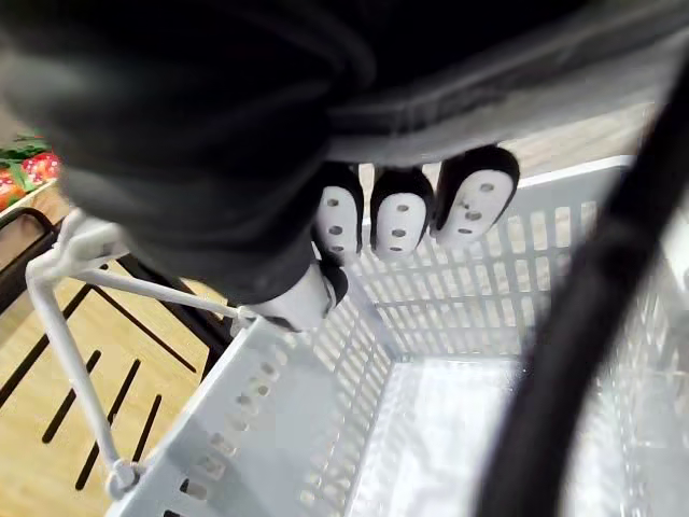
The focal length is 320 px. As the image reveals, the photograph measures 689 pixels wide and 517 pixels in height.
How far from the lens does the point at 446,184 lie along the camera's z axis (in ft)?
0.294

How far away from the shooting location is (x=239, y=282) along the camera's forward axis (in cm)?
8.1

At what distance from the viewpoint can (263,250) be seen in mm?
75

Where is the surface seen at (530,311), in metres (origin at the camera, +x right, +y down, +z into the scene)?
(0.165, 0.035, 0.277)

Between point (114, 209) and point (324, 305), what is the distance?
0.069m

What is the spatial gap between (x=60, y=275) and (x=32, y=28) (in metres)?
0.163

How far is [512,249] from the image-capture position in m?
0.243

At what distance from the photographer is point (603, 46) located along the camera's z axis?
53 mm

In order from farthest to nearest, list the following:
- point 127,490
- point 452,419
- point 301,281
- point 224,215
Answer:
point 452,419
point 127,490
point 301,281
point 224,215

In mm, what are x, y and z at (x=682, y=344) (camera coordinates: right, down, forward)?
(156, 33, 143)

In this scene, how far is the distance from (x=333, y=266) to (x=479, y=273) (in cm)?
19.8

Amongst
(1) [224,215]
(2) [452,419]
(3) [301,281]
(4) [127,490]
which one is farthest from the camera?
(2) [452,419]

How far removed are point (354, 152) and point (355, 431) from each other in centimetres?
30.5

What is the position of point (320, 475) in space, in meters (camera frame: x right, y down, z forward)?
(-0.013, 0.171, 0.273)

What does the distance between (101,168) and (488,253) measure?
0.843 ft

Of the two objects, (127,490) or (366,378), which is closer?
(127,490)

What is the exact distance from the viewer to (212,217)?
0.063 meters

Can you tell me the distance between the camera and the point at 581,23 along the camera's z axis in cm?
5.1

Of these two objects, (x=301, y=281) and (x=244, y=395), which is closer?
(x=301, y=281)

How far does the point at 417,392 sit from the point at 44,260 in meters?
0.326

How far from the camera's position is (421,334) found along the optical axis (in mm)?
355

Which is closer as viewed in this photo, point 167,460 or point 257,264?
point 257,264

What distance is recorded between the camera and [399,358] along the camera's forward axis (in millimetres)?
386
